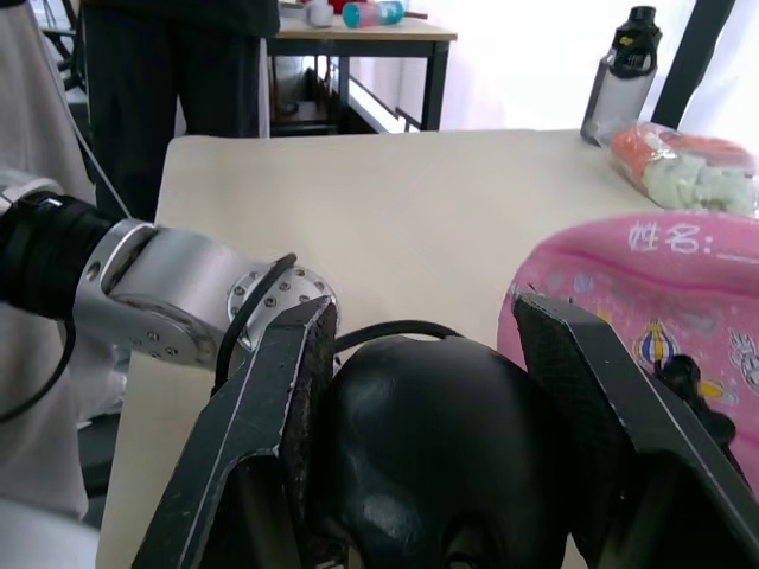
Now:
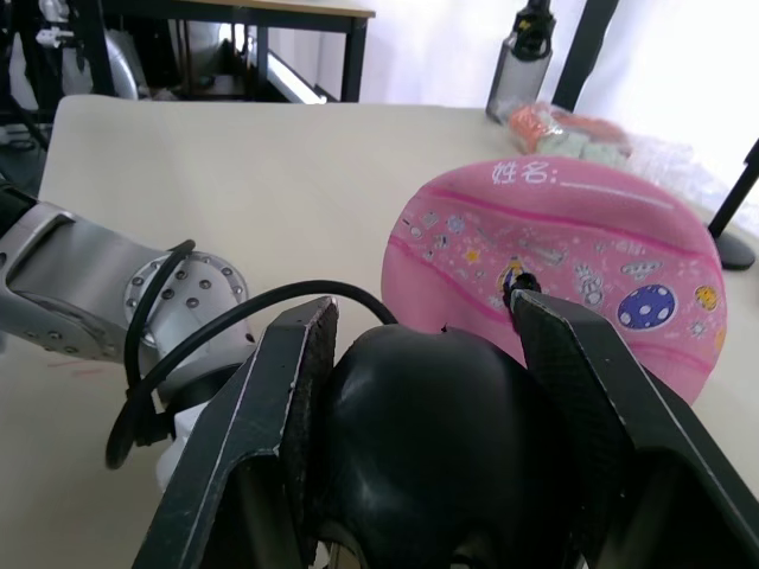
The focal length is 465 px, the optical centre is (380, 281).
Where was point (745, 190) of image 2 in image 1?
out of view
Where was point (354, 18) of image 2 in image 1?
[435, 42]
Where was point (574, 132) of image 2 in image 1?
[688, 154]
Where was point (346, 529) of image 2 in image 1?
on the gripper
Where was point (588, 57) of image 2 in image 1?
[696, 69]
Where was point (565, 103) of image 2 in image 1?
[667, 119]
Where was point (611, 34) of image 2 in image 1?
[723, 43]
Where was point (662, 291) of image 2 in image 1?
out of view
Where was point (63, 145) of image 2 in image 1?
[172, 187]
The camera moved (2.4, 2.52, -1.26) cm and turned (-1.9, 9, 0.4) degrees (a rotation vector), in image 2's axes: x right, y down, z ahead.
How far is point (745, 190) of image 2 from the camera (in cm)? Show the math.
In image 1: out of view, so can't triangulate
Depth ≈ 48.7 cm
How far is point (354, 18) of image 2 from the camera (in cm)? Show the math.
In image 1: (435, 42)
Lens distortion: small
Corrected for the turn = (435, 42) rotated by (1.9, -9, -0.4) degrees = (360, 24)
Disparity in x = 360 - 354 = 6 px, too small to triangulate
Depth ≈ 132.6 cm
